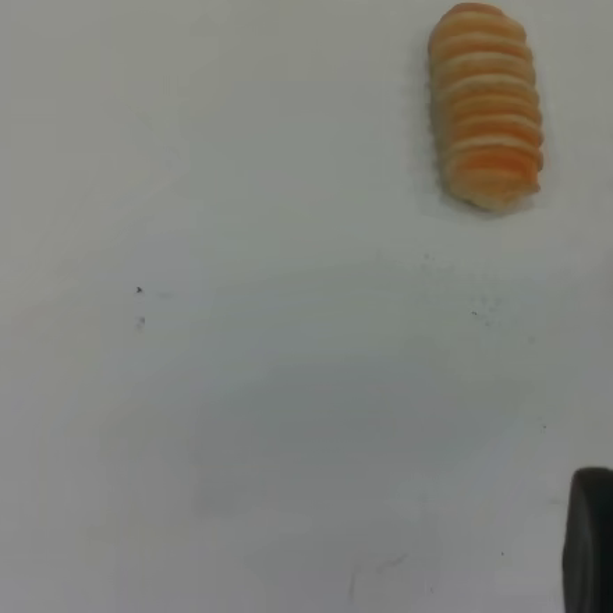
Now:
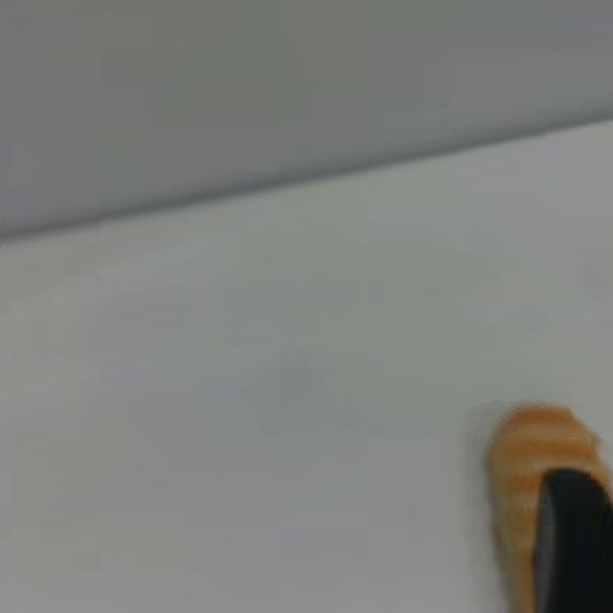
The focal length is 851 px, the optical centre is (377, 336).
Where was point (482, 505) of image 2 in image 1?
[421, 88]
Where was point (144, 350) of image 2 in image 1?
out of view
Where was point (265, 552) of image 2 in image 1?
[235, 116]
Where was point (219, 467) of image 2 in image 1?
[198, 60]
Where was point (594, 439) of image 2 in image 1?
[517, 27]
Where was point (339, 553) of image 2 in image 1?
[297, 119]
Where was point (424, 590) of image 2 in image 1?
[367, 144]
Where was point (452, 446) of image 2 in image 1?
[398, 49]
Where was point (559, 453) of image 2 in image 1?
[484, 26]
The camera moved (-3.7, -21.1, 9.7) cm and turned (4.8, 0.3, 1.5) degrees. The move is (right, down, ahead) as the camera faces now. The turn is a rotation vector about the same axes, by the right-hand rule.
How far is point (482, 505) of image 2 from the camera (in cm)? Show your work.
Same point in image 1: (421, 88)
Lens distortion: small
With the camera's turn undone = (421, 88) rotated by (-4.8, -0.3, -1.5) degrees = (410, 163)
Parallax in y = 163 - 505 = -342 px
Pixels from centre = 163 - 336 = -173 px
Depth = (focal length * move down - pixels from centre * move ahead) / parallax = (851 * (-21.1) - (-173) * 9.7) / (-342) = (-17956.1 - (-1678.1)) / (-342) = -16278 / (-342) = 47.6 cm
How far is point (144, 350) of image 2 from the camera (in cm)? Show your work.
Same point in image 1: out of view, so can't triangulate
Depth ~ 55.1 cm
